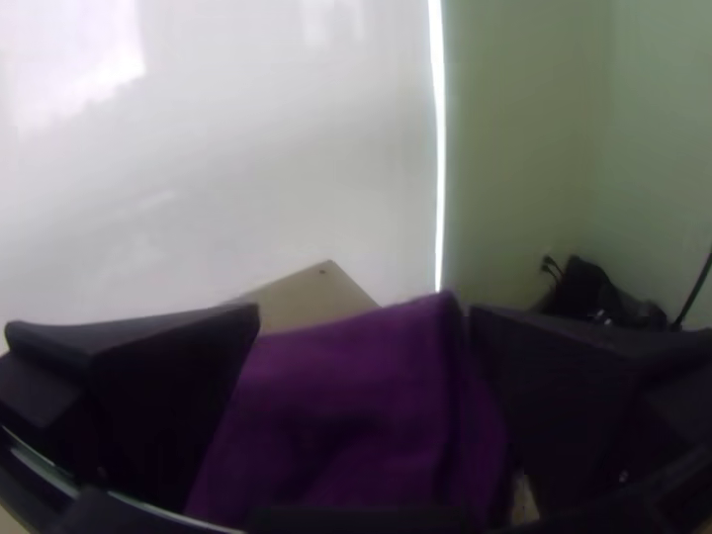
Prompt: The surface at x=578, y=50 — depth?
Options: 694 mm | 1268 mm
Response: 694 mm

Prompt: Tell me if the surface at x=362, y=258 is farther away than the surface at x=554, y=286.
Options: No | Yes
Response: No

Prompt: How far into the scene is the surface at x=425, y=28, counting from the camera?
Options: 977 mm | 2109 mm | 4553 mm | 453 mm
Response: 453 mm

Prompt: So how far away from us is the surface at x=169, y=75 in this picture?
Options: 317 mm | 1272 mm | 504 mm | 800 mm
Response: 317 mm

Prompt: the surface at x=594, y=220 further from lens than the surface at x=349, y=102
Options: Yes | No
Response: Yes

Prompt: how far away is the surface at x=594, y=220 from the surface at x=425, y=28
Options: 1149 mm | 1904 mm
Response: 1149 mm

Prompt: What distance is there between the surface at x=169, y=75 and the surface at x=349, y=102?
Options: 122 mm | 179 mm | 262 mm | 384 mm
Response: 262 mm

